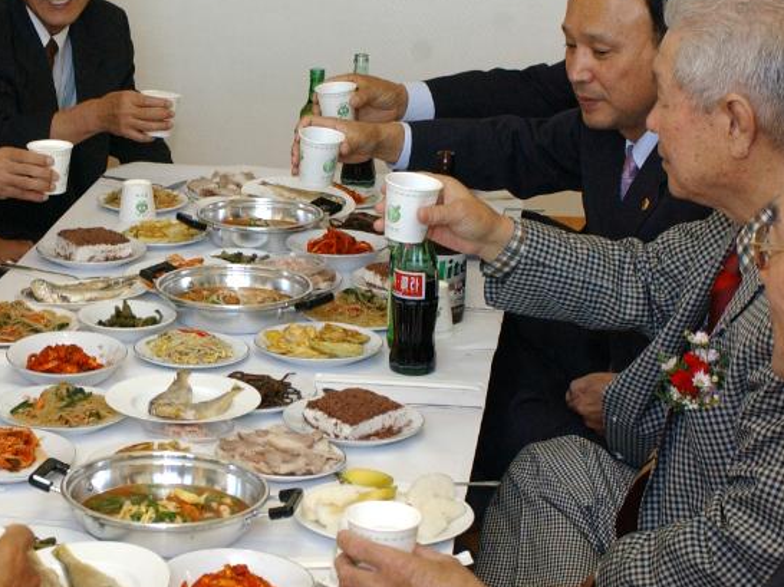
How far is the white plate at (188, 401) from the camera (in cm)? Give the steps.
Edge pixels: (104, 396), (261, 400)
Actual size: about 24.9 cm
Size in the image = sqrt((261 - 104)^2 + (400 - 396)^2) = 157 px
Focal length: about 1720 px
Depth = focal length * actual size / size in the image = 1720 * 24.9 / 157 = 272.8 cm
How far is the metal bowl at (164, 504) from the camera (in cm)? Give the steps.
Edge pixels: (60, 484), (257, 516)
Actual size: about 26.9 cm
Size in the image = sqrt((257 - 60)^2 + (516 - 484)^2) = 200 px
Depth = focal length * actual size / size in the image = 1720 * 26.9 / 200 = 231.3 cm
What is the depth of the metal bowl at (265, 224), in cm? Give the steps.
Edge pixels: (193, 205), (324, 220)
Actual size: about 29.8 cm
Size in the image = sqrt((324 - 193)^2 + (220 - 205)^2) = 132 px
Depth = focal length * actual size / size in the image = 1720 * 29.8 / 132 = 388.3 cm
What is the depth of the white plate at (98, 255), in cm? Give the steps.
Edge pixels: (35, 246), (147, 255)
Actual size: about 23.5 cm
Size in the image = sqrt((147 - 35)^2 + (255 - 246)^2) = 112 px
Depth = focal length * actual size / size in the image = 1720 * 23.5 / 112 = 360.9 cm
